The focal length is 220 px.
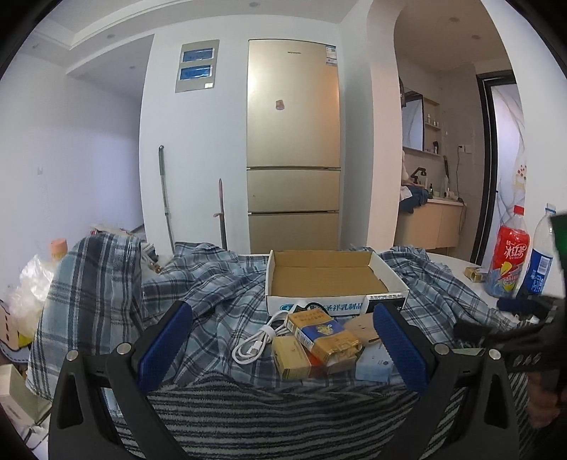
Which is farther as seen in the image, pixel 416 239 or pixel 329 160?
pixel 416 239

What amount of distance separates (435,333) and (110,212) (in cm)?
361.0

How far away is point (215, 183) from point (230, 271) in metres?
1.289

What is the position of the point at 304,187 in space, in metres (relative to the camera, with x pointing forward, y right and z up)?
(1.179, 0.117, 0.286)

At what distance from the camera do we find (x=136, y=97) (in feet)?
8.114

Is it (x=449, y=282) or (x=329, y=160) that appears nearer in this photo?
(x=449, y=282)

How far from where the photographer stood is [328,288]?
1.353 ft

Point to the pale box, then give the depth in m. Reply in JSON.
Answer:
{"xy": [376, 364], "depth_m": 0.200}

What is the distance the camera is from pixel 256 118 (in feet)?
3.390

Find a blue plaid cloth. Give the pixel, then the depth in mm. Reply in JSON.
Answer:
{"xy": [220, 283], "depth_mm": 391}

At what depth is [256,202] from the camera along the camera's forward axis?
1180 mm

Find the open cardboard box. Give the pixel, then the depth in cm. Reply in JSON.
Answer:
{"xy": [326, 274], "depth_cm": 46.7}

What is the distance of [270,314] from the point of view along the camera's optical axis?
32.8 centimetres

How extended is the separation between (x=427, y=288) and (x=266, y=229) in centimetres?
95.3

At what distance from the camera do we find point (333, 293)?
0.395m

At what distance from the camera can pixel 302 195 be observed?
1.193 m

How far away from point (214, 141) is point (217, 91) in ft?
1.389

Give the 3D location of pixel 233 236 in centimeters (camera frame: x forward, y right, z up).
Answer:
(174.9, -41.1, 1.8)

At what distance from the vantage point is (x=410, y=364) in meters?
0.065

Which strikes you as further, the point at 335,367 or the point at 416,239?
the point at 416,239
